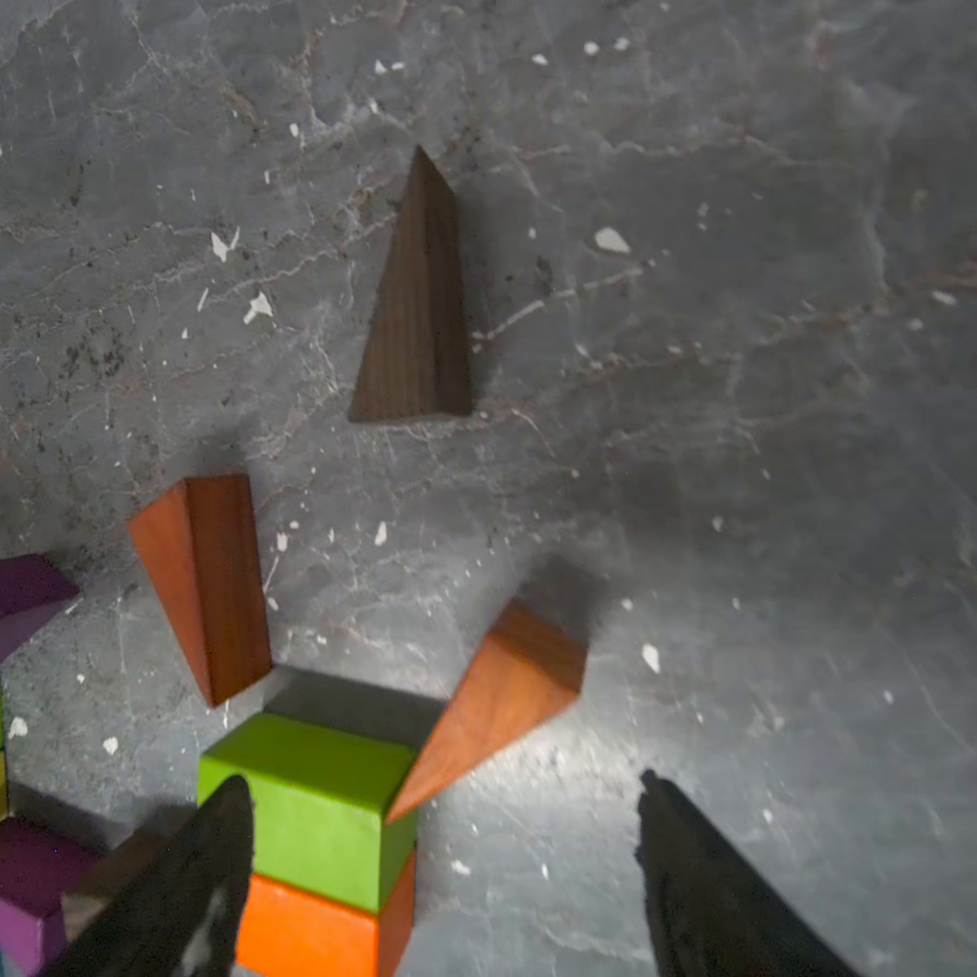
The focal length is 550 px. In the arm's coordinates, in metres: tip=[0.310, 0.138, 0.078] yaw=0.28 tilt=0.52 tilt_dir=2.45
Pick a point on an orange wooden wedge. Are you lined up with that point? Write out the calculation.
Orange wooden wedge: at (496, 702)
Spot straight below the gripper: (508, 706)
Error right in the picture: about -0.003 m
Error up in the picture: about 0.001 m
Picture right, in the arm's axes = (cos(yaw), sin(yaw)) = (cos(0.28), sin(0.28)) = (0.961, 0.276)
Picture up, in the arm's axes = (-sin(yaw), cos(yaw)) = (-0.276, 0.961)
Move = error right * picture right + error up * picture up = -0.003 * (0.961, 0.276) + 0.001 * (-0.276, 0.961) = (-0.003, 0.000) m
Goal = tip + move = (0.310, 0.138) + (-0.003, 0.000) = (0.307, 0.138) m
Distance to move = sqrt((-0.003)^2 + 0.000^2) = 0.003 m
Lined up (within 0.02 m)? 0.003 < 0.02, so yes
